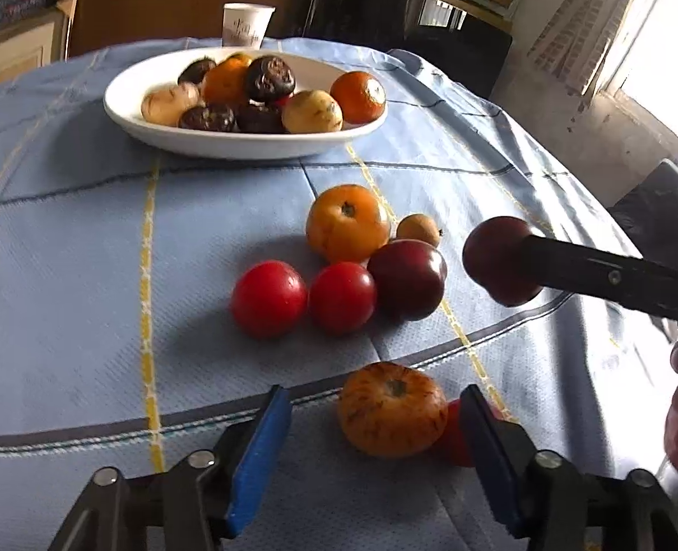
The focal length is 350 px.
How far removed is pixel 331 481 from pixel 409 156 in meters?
0.279

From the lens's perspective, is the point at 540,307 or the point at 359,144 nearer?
the point at 540,307

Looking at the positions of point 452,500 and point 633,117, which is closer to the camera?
point 452,500

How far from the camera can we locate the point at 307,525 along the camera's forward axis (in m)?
0.100

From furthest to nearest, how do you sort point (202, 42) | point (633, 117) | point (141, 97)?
point (633, 117)
point (202, 42)
point (141, 97)

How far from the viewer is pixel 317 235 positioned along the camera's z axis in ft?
0.560

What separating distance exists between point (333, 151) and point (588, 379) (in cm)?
25.6

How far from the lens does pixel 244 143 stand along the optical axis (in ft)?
0.634

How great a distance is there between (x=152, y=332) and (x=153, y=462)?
0.057m

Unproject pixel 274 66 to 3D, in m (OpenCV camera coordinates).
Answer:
(-0.055, -0.168, 0.238)

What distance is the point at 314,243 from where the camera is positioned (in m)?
0.174

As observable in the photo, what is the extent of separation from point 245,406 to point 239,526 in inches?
2.70

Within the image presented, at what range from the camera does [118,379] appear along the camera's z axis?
119 mm

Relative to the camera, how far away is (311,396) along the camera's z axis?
13.7 cm

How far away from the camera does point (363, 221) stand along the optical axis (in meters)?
0.171

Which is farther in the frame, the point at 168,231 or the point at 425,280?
the point at 168,231

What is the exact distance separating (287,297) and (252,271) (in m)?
0.019

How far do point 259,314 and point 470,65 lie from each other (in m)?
1.662

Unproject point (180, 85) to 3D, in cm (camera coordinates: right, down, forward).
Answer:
(-12.3, -14.6, 21.4)

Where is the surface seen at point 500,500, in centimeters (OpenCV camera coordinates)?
(3.8, 5.4, 6.4)

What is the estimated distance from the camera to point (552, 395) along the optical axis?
6.36 inches

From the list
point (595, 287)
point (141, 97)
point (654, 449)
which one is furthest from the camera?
point (141, 97)

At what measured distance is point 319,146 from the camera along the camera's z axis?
0.732 feet
